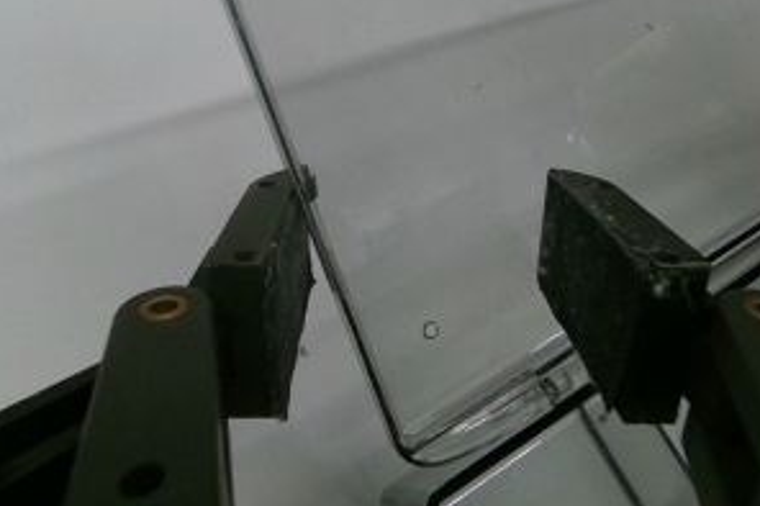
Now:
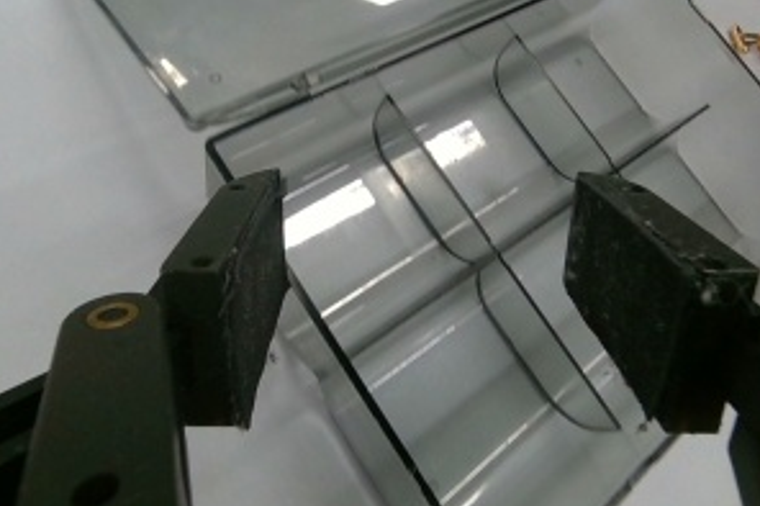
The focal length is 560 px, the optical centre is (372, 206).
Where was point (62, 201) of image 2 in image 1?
hidden
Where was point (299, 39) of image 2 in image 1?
[471, 234]
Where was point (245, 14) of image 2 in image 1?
[408, 198]
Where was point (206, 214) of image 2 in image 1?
on the gripper
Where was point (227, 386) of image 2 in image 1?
on the gripper
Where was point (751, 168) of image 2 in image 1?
out of view
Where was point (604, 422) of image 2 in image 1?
out of view
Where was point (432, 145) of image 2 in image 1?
hidden
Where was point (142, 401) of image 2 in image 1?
on the gripper
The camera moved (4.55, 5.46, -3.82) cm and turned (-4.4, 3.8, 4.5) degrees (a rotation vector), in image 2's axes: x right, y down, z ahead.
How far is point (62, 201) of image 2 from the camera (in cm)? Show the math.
Match in image 1: hidden, so can't triangulate
Depth by eye ≈ 16.0 cm
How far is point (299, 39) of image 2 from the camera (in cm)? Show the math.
Match in image 1: (471, 234)
Lens distortion: small
With the camera's turn undone = (471, 234) rotated by (4.4, -3.8, -4.5) degrees = (433, 185)
Parallax in y = 185 - 39 = 146 px
Pixels from centre = 185 - 206 = -21 px
Depth = (focal length * move down - pixels from centre * move ahead) / parallax = (560 * 5.46 - (-21) * (-3.82)) / 146 = (3057.6 - 80.22) / 146 = 2977.38 / 146 = 20.4 cm
